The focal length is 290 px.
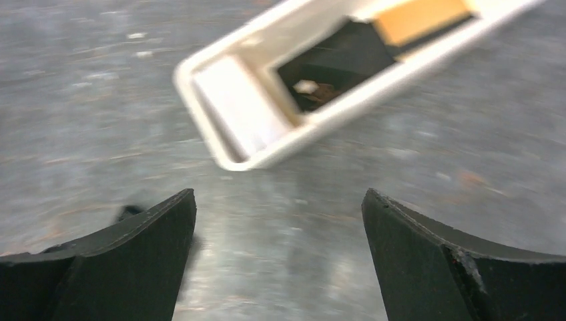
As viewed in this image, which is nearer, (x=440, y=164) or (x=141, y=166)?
(x=440, y=164)

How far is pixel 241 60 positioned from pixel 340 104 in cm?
9.5

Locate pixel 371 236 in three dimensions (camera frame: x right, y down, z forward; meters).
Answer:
(0.042, 0.035, 0.134)

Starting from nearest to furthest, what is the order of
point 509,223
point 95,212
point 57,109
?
point 509,223 → point 95,212 → point 57,109

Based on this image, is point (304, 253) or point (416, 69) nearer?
point (416, 69)

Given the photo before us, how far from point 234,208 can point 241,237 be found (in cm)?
2.6

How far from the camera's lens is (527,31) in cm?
25.7

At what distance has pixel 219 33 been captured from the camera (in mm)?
293

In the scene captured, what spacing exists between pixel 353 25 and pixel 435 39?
0.07 m

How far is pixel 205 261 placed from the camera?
0.26 meters

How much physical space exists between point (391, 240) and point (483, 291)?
50 millimetres

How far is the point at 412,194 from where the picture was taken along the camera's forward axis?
0.25 m

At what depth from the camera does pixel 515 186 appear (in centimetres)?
23.8

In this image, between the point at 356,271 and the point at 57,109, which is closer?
the point at 356,271

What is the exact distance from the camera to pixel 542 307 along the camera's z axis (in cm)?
5.1

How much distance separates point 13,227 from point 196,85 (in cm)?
24.5

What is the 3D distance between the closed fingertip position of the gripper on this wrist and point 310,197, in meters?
0.11

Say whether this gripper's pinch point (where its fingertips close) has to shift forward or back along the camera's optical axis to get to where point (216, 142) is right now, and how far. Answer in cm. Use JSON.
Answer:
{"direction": "forward", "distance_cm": 6.1}

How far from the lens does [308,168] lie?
0.26m

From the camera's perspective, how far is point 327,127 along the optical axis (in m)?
0.25

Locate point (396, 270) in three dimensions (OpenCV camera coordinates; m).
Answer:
(0.042, 0.040, 0.105)

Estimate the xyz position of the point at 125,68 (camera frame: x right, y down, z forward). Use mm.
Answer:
(-163, -97, 299)

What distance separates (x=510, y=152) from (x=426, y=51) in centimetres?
12.1

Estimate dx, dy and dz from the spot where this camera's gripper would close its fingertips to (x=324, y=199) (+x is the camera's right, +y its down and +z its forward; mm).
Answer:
(39, 17, 104)

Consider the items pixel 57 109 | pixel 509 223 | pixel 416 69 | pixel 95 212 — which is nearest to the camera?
pixel 416 69

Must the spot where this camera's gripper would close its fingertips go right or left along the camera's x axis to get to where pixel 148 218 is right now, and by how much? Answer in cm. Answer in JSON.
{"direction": "left", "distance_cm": 4.6}

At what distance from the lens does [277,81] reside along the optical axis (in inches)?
10.56
